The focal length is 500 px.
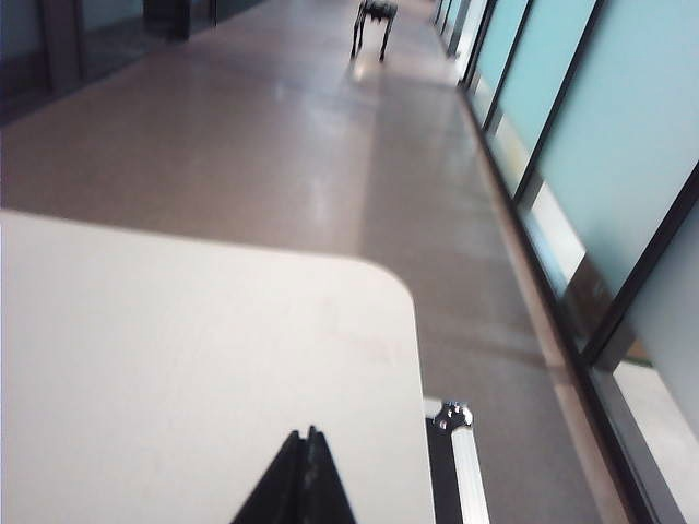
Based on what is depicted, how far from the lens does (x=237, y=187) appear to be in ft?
6.948

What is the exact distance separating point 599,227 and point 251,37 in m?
3.737

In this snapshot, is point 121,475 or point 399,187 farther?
point 399,187

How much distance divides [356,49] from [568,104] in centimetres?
301.3

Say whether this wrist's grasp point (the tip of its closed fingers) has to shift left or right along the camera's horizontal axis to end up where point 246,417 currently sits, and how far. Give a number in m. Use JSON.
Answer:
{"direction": "left", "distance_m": 0.048}

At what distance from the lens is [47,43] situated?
243.3 centimetres

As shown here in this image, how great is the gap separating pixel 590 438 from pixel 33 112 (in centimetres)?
264.5

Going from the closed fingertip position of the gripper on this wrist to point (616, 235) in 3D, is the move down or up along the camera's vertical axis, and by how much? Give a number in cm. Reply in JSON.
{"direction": "up", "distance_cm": 11.8}

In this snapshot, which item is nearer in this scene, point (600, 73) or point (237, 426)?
point (237, 426)

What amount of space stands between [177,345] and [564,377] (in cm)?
147.3

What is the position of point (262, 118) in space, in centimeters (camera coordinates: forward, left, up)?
(287.6, 53.8, 82.1)

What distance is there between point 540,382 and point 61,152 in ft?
6.697

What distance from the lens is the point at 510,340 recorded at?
5.335 feet

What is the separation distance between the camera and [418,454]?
0.261 m

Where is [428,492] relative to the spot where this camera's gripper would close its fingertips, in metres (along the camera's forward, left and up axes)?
(0.148, -0.044, -0.076)

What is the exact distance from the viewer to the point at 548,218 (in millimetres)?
2198

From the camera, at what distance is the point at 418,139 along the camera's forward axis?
3.095 m

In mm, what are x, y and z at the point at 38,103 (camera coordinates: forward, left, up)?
(2445, 1556, 772)

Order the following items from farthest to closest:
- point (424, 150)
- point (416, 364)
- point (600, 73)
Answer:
point (424, 150), point (600, 73), point (416, 364)

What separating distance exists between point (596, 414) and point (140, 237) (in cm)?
138.2

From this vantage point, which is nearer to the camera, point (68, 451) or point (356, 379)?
point (68, 451)

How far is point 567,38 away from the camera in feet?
7.901

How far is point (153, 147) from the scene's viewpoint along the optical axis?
2275 millimetres

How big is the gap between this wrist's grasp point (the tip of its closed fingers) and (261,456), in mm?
163

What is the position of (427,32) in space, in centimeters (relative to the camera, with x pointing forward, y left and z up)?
(618.6, -89.0, 283.1)

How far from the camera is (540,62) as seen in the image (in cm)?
272.7

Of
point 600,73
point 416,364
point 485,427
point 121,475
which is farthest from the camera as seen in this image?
point 600,73
